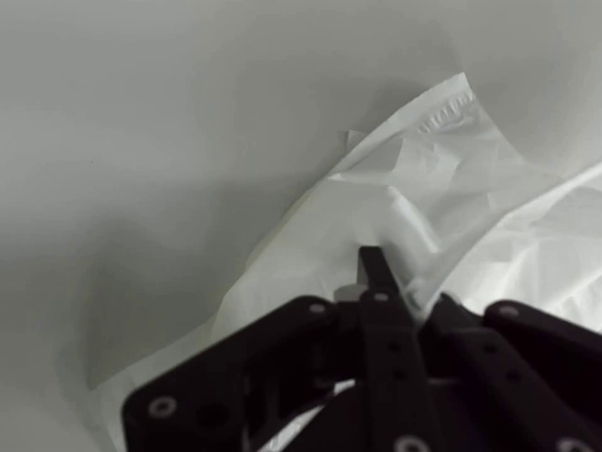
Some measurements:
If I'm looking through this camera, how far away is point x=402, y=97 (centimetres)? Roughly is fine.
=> Around 27 centimetres.
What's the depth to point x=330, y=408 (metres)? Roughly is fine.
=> Point x=330, y=408 sits about 0.09 metres away.
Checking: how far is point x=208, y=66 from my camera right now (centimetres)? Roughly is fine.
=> Close to 27 centimetres.
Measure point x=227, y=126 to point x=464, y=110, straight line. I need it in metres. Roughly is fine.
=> Around 0.14 metres, point to point.
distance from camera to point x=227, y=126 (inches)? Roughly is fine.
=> Roughly 11 inches.
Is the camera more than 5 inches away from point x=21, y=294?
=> Yes
